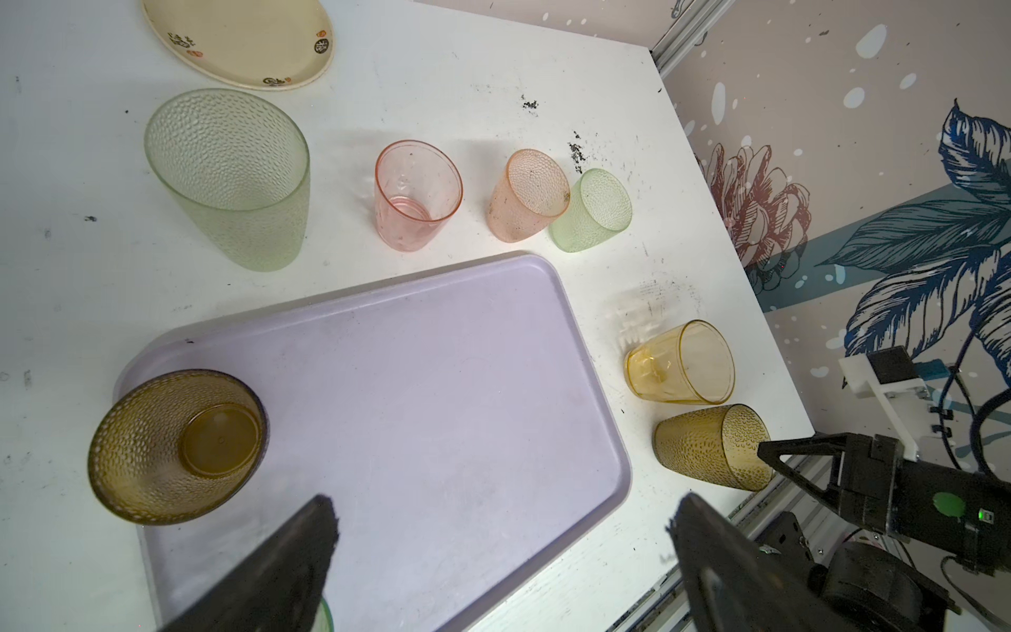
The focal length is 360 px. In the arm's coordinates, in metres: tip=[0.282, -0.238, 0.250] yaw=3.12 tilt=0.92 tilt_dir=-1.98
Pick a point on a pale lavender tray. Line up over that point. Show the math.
Pale lavender tray: pixel (426, 387)
Spot straight below the gripper: (378, 471)
Error right in the image ≈ 0.036 m
Error up in the image ≈ 0.066 m
Image right, in the arm's axes = (cos(yaw), sin(yaw)) = (cos(3.12), sin(3.12)) = (-1.000, 0.022)
Image up, in the arm's axes = (-sin(yaw), cos(yaw)) = (-0.022, -1.000)
Move = error right × image right + error up × image up = 0.036 × (-1.000, 0.022) + 0.066 × (-0.022, -1.000) = (-0.037, -0.065) m
New position = tip + move = (0.282, -0.238) + (-0.037, -0.065) = (0.245, -0.303) m
Length of the move = √((-0.037)² + (-0.065)²) = 0.075 m
Lined up before moving (within 0.02 m)? 0.075 ≥ 0.02, so no
